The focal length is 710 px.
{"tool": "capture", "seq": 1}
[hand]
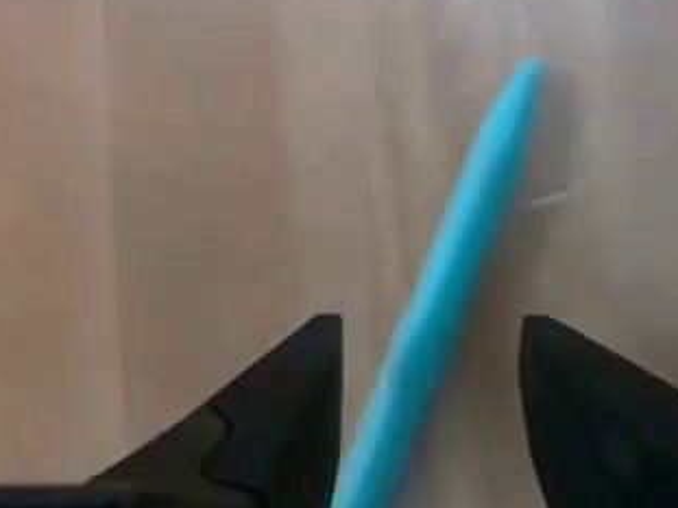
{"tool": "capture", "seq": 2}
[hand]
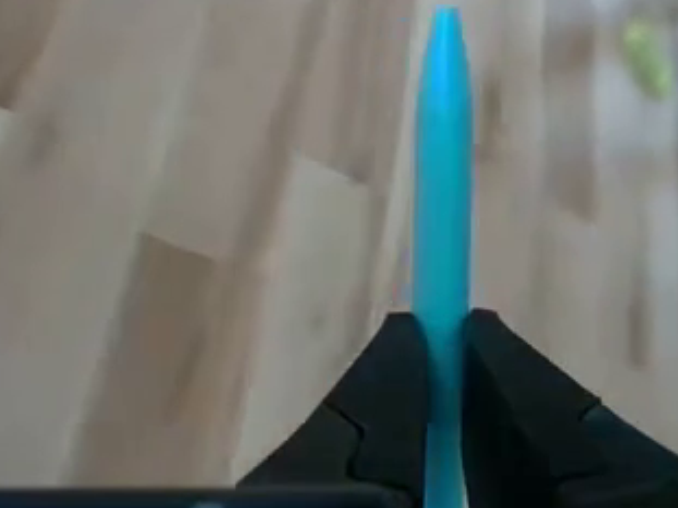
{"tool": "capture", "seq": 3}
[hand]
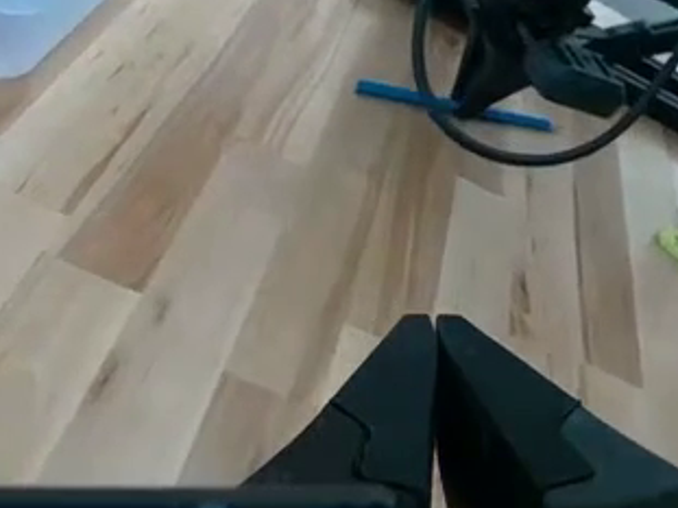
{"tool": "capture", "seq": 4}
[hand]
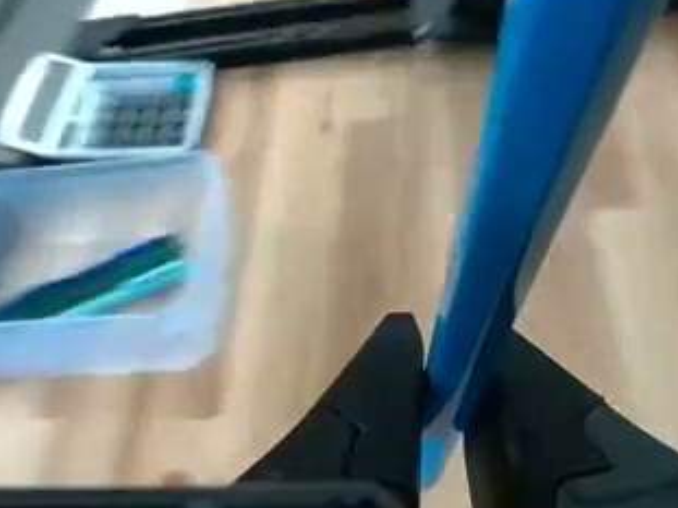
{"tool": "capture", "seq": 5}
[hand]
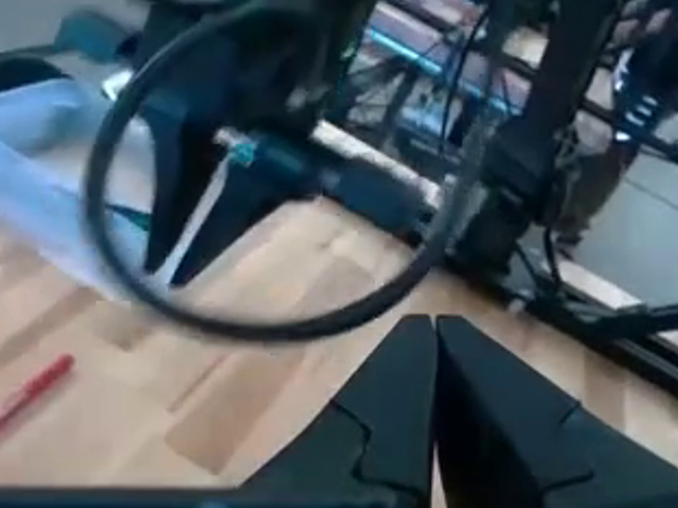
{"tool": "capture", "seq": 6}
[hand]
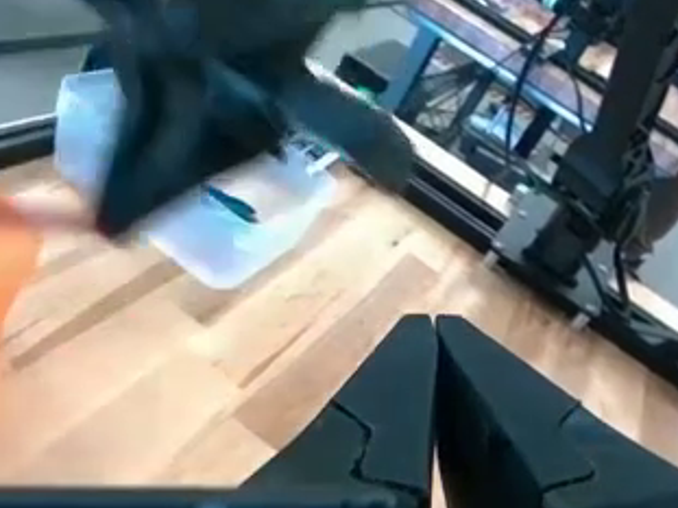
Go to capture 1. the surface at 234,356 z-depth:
126 millimeters
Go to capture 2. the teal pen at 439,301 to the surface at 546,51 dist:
304 millimeters
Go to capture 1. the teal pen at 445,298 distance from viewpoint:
118 millimeters
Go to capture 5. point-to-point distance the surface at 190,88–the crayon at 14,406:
203 millimeters
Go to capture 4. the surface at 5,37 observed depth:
2583 millimeters
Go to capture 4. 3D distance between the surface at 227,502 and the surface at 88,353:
406 millimeters
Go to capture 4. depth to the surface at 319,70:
589 millimeters
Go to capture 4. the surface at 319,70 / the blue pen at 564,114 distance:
558 millimeters
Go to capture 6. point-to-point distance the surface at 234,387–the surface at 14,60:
2244 millimeters
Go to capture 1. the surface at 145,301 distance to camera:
129 millimeters
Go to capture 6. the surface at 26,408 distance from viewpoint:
363 millimeters
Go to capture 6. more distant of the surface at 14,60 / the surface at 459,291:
The surface at 14,60
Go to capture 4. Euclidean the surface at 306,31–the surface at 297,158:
144 millimeters
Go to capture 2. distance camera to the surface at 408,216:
275 millimeters
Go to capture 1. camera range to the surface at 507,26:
118 millimeters
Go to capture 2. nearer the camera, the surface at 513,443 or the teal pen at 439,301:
The surface at 513,443
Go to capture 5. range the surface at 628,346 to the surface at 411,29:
1179 millimeters
